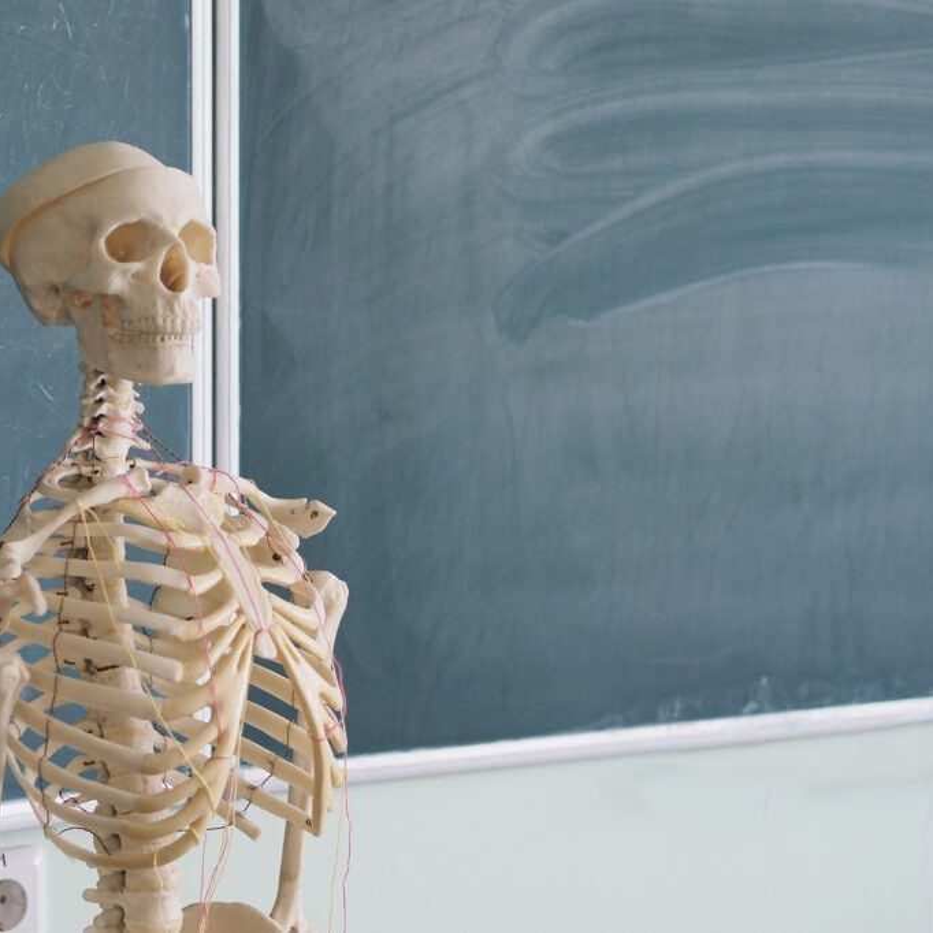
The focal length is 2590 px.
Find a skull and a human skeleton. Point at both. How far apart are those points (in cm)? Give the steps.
Skull: pixel (111, 257), depth ≈ 220.7 cm
Human skeleton: pixel (122, 535), depth ≈ 217.7 cm
Difference across the image ≈ 23.6 cm
Depth difference = 220.7 - 217.7 = 3.0 cm
Straight-line distance = sqrt(difference across the image^2 + depth difference^2) = sqrt(23.6^2 + 3.0^2) = 23.8 cm
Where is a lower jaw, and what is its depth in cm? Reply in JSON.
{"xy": [152, 361], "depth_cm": 219.8}
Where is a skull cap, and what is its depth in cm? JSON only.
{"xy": [58, 186], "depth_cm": 219.2}
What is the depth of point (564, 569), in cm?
287.1
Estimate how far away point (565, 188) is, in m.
2.81
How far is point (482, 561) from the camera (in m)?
2.83
